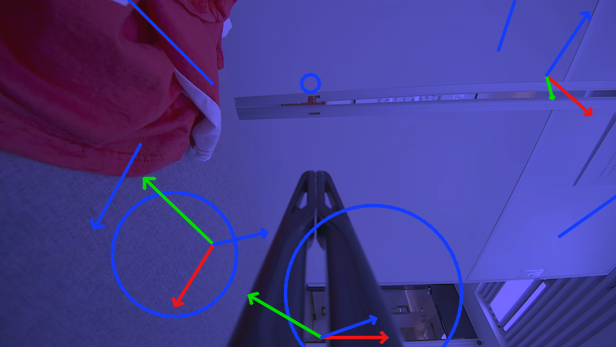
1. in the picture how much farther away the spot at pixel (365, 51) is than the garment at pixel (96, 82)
About 518 millimetres
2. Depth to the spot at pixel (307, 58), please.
About 654 millimetres
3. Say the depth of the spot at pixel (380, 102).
About 711 millimetres
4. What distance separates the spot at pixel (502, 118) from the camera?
About 698 millimetres
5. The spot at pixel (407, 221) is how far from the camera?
About 962 millimetres
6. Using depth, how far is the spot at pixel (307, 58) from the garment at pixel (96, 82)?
About 603 millimetres
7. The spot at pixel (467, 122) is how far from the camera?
About 724 millimetres
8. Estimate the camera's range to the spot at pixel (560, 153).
About 731 millimetres
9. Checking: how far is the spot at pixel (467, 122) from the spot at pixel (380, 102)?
About 282 millimetres
